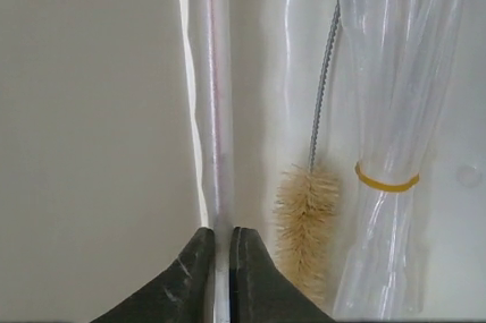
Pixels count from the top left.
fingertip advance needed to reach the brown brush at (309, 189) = 5.0 cm
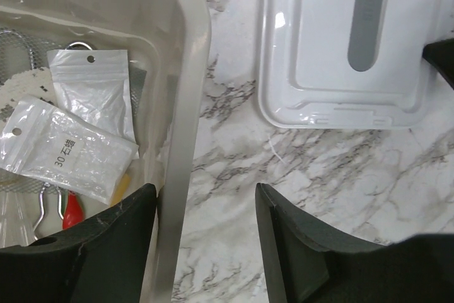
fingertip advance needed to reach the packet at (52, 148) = 7.7 cm
